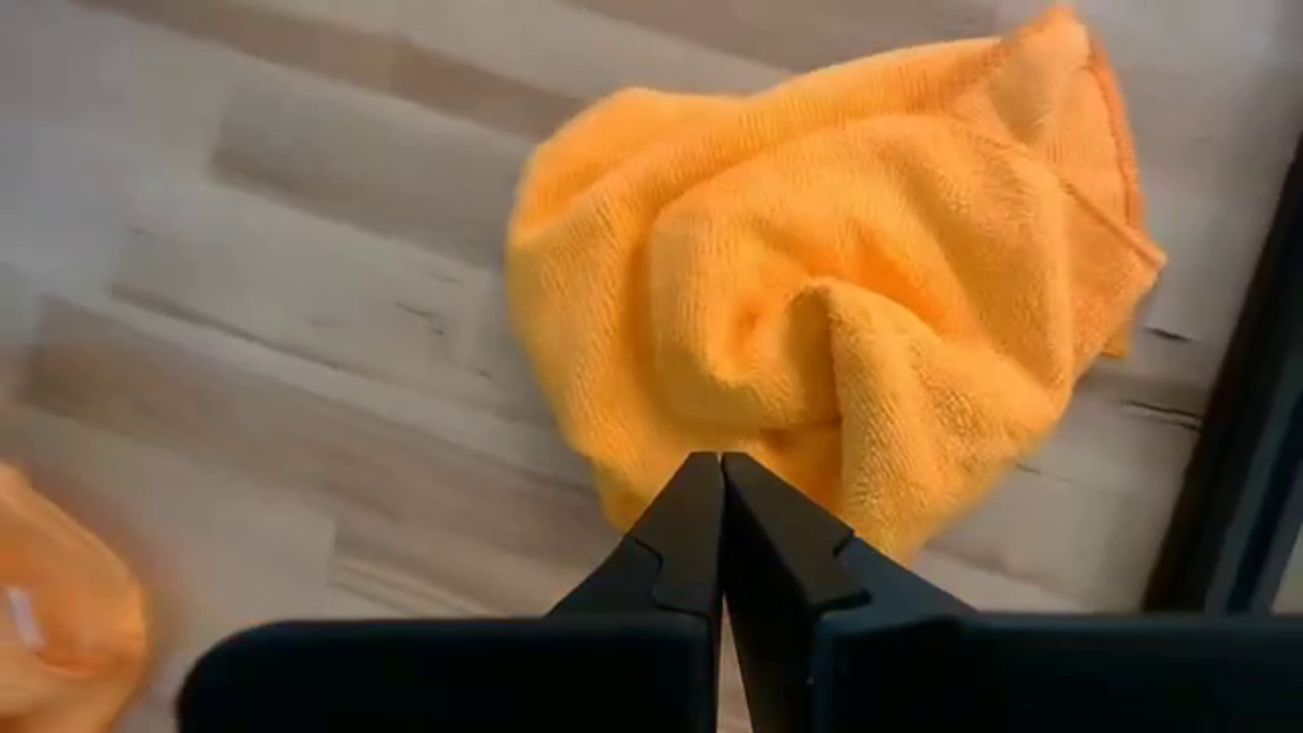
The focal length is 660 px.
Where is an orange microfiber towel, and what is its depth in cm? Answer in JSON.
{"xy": [835, 263], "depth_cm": 17.9}
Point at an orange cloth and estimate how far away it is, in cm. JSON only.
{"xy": [70, 591], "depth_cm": 21.4}
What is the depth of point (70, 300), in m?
0.22
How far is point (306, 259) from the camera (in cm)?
21.7
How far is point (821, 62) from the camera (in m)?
0.21
